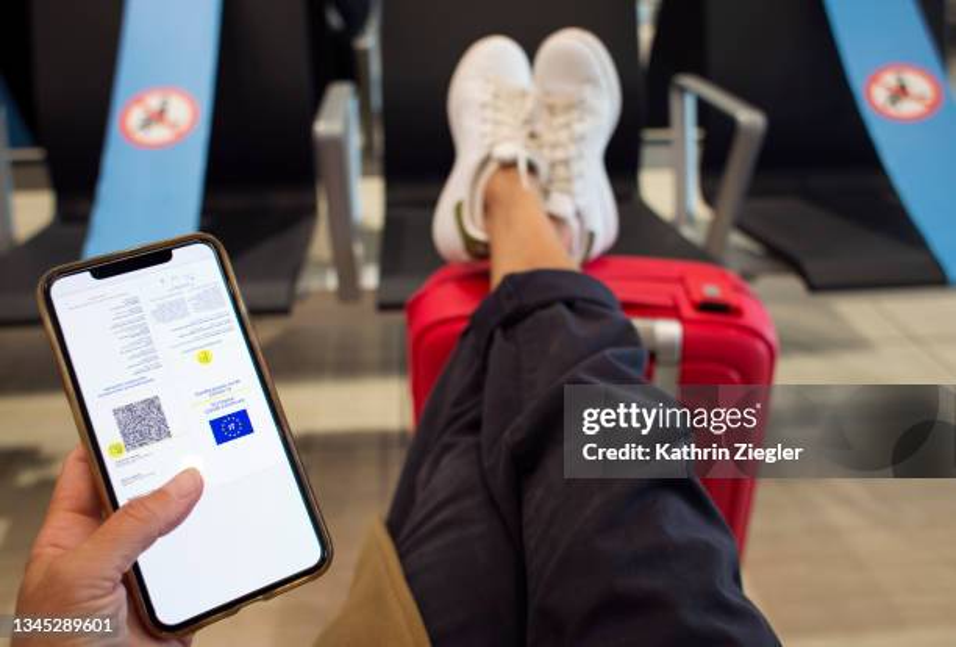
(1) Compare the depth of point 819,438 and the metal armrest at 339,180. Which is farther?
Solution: metal armrest at 339,180
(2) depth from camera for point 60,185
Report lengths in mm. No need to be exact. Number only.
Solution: 1458
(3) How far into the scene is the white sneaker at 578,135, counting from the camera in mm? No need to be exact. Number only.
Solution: 1243
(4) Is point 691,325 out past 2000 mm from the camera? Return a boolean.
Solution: False
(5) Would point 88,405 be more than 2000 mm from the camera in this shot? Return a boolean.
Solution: False
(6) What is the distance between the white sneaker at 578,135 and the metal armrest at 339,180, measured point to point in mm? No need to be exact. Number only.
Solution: 235
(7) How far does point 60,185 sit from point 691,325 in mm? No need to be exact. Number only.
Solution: 798
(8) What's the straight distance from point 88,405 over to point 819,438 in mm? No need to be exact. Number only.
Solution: 395
